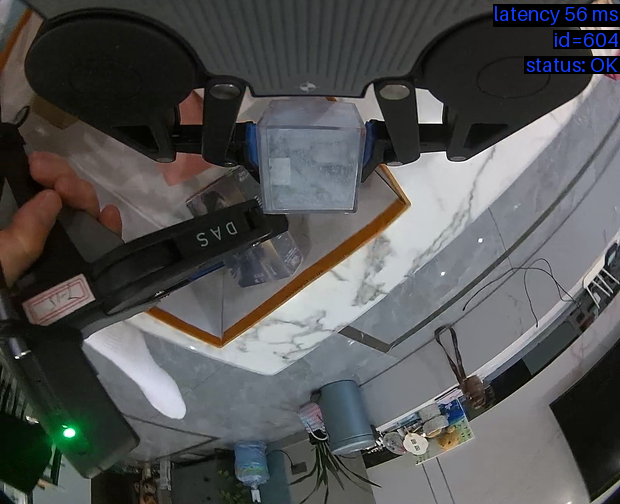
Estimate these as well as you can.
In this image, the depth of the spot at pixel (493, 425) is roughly 1.1 metres.
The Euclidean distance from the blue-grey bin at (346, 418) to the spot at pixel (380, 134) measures 1.6 metres.
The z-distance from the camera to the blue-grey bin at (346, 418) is 1.3 metres.
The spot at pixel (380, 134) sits 0.1 metres from the camera.
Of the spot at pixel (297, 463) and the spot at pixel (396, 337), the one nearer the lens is the spot at pixel (396, 337).
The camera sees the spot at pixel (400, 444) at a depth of 1.4 metres.
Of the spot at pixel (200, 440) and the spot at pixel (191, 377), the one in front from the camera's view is the spot at pixel (191, 377).
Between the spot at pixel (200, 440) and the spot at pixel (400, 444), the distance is 1.6 metres.
